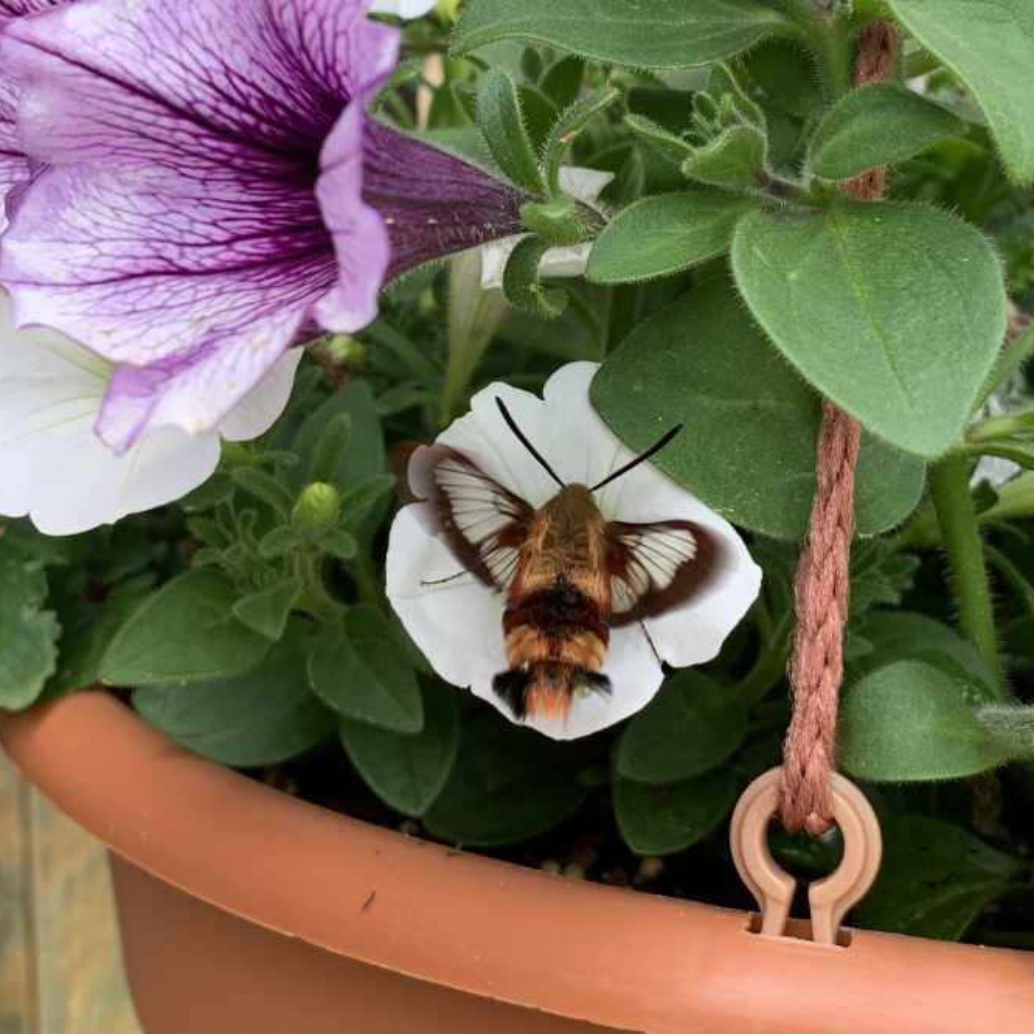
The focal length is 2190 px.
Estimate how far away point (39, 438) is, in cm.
37.0
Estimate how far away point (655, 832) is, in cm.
38.8
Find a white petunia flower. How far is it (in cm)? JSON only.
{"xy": [52, 418], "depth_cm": 37.3}
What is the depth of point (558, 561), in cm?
34.6
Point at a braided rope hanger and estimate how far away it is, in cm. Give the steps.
Pixel: (829, 556)
Opposite edges: (804, 829), (879, 22)
Size in the image = sqrt((879 - 804)^2 + (829 - 22)^2) = 810 px
True size: about 12.2 cm
Distance from the camera = focal length * true size / size in the image = 2190 * 12.2 / 810 = 33.0 cm
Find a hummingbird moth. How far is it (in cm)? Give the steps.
Pixel: (564, 570)
Opposite edges: (424, 468), (632, 623)
Size in the image = sqrt((632 - 424)^2 + (623 - 468)^2) = 259 px
True size: about 4.2 cm
Distance from the camera = focal length * true size / size in the image = 2190 * 4.2 / 259 = 35.5 cm
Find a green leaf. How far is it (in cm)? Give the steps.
Pixel: (736, 419)
Opposite edges: (624, 342), (898, 522)
Size in the image = sqrt((898 - 624)^2 + (522 - 342)^2) = 328 px
True size: about 5.4 cm
Distance from the camera = focal length * true size / size in the image = 2190 * 5.4 / 328 = 36.1 cm
